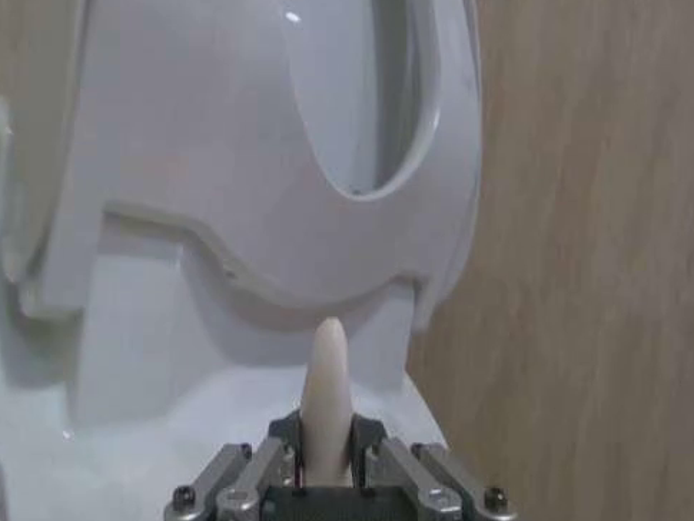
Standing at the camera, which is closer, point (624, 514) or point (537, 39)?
point (624, 514)

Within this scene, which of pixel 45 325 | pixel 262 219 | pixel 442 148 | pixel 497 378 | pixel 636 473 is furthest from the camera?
pixel 497 378

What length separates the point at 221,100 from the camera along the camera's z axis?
24.1 centimetres

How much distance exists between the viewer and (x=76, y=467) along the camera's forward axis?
21.4 cm

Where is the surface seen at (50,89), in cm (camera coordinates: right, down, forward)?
(-13.1, -5.7, 19.5)

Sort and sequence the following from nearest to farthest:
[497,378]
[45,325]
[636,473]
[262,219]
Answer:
[45,325], [262,219], [636,473], [497,378]

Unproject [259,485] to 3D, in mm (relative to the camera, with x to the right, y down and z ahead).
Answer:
(-26, 48, 129)

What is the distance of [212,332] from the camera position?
0.957 feet

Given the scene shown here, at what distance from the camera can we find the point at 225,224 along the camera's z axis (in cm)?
26.7

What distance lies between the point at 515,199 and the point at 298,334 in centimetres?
49.4

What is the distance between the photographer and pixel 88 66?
19.0 centimetres

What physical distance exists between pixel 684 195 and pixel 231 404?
1.987ft

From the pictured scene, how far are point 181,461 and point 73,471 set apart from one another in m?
0.055

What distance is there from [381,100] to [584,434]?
1.471ft

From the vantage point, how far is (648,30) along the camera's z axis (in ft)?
2.169

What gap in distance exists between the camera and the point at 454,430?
74.5 centimetres

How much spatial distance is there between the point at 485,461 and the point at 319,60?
53.2 cm

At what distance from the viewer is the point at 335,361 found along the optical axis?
18.1 centimetres

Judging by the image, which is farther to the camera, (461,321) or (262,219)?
(461,321)

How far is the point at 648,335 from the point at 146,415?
616 millimetres

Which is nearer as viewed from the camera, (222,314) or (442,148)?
(222,314)

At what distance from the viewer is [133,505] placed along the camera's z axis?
0.219 m

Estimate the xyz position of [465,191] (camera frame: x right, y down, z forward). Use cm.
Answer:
(10.6, -4.7, 43.7)
